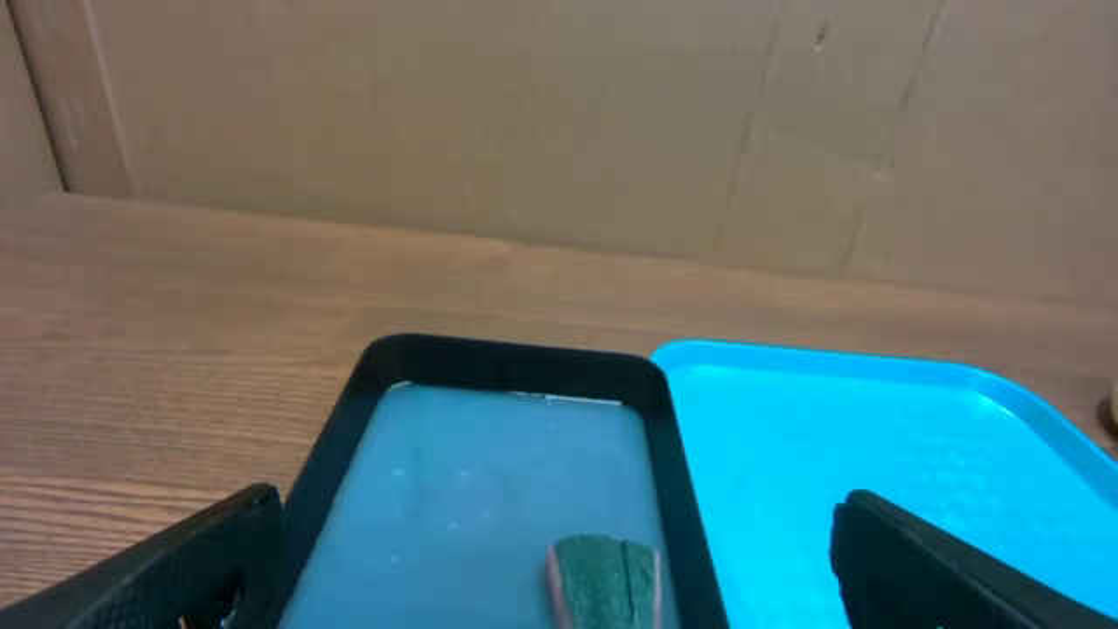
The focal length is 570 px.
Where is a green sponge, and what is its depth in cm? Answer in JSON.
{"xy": [603, 570], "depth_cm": 24.8}
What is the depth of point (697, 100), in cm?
55.2
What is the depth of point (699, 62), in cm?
53.4
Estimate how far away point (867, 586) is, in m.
0.085
